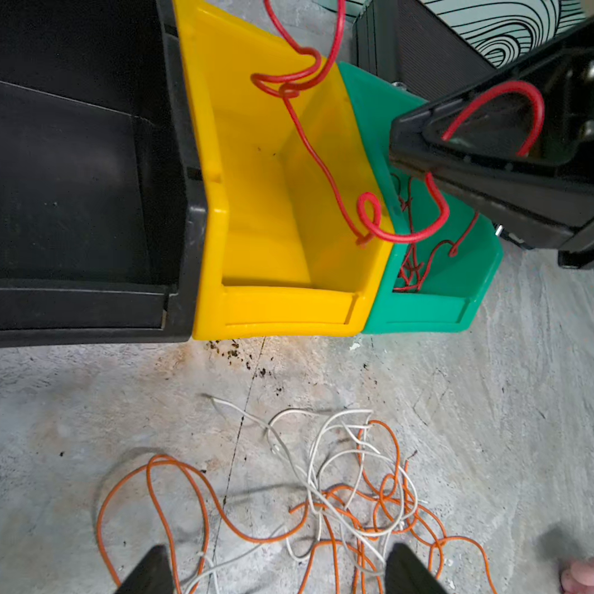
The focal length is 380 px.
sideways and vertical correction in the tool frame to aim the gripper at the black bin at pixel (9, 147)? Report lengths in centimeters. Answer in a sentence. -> The alignment correction needed for the black bin at pixel (9, 147) in the end effector's frame is 15.1 centimeters to the left and 8.5 centimeters up.
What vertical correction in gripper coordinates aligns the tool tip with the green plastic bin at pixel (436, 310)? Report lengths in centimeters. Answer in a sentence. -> In the gripper frame, the vertical correction needed to align with the green plastic bin at pixel (436, 310) is 2.2 centimeters down.
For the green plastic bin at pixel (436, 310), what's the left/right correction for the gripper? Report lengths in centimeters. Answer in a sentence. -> The side-to-side move that centers the gripper on the green plastic bin at pixel (436, 310) is 12.7 centimeters to the right.
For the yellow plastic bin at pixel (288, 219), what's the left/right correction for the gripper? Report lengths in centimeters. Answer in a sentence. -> The side-to-side move that centers the gripper on the yellow plastic bin at pixel (288, 219) is 1.2 centimeters to the right.
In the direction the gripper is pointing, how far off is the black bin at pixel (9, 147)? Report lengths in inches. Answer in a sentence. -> In the pointing direction, the distance still to close between the jaws and the black bin at pixel (9, 147) is 7.1 inches.
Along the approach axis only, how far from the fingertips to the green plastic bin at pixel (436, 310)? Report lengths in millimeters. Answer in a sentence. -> Depth-wise, along the approach, the green plastic bin at pixel (436, 310) lies in front of the fingers by 210 millimeters.
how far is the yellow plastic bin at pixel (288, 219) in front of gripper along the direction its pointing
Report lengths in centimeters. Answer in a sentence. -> For the fingertips to be even with the yellow plastic bin at pixel (288, 219), the arm must advance 24.9 centimeters.
